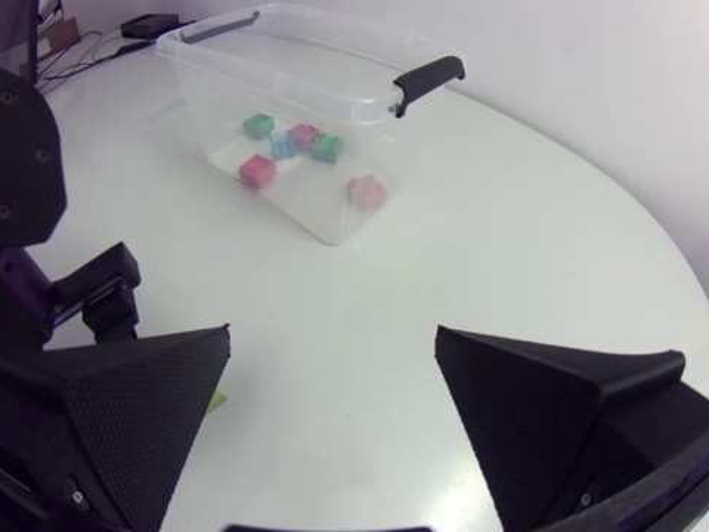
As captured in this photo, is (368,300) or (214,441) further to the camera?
(368,300)

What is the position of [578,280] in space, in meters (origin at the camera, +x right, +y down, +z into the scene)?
(0.280, 0.021, 0.353)

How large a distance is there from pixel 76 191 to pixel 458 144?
22.78 inches

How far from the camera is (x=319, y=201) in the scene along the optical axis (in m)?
0.296

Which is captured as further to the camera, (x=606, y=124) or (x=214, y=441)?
(x=606, y=124)

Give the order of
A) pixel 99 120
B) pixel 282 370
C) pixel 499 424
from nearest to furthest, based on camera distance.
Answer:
1. pixel 499 424
2. pixel 282 370
3. pixel 99 120

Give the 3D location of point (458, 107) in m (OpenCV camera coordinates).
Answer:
(0.197, -0.291, 0.554)

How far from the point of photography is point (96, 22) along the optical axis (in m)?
0.984

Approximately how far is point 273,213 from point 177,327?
16.0 cm

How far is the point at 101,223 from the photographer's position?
1.060ft

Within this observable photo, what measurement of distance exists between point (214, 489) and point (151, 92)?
0.670 m

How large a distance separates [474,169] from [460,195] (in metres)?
0.071

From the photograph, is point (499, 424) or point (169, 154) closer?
point (499, 424)

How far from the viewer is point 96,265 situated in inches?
5.83

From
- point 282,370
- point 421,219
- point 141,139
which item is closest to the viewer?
point 282,370

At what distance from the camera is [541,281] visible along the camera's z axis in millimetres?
345

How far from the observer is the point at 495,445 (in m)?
0.069

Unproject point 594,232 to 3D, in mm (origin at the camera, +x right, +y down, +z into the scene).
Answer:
(359, -44, 406)

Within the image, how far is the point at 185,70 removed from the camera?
27.0 cm

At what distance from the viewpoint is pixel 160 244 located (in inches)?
12.51

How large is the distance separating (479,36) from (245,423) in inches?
27.10

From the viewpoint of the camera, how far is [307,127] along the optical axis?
9.03 inches

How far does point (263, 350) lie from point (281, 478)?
10.8 cm
